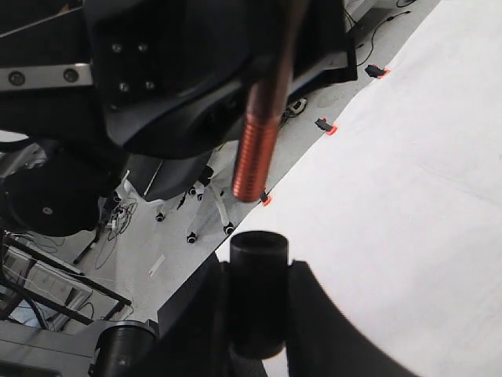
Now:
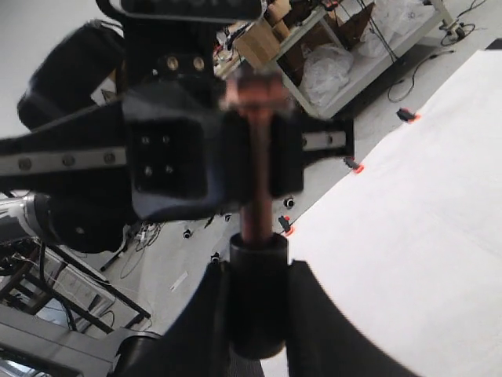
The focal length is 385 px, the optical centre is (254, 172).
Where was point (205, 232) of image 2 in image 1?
[178, 214]
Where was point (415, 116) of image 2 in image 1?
[384, 71]
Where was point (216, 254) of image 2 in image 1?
[192, 234]
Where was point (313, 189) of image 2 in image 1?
[283, 160]
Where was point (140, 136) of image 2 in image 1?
moved
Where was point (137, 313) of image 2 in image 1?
[117, 302]
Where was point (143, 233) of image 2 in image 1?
[113, 221]
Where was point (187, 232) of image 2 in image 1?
[160, 215]
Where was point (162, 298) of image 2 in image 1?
[141, 283]
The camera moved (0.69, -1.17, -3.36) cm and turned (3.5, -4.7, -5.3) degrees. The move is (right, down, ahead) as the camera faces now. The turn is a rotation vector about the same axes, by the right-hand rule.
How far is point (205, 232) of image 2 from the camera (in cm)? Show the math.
Match in image 1: (178, 214)
Lens distortion: small
With the camera's turn undone = (178, 214) rotated by (-3.5, 4.7, 5.3) degrees = (205, 232)
Parallax in x = 205 - 205 = 0 px, too small to triangulate
Estimated depth ≈ 305.3 cm
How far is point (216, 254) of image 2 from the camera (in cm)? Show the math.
Match in image 1: (192, 234)
Lens distortion: small
With the camera's turn undone = (192, 234) rotated by (-3.5, 4.7, 5.3) degrees = (217, 253)
Parallax in x = 217 - 216 = 1 px, too small to triangulate
Estimated depth ≈ 263.8 cm
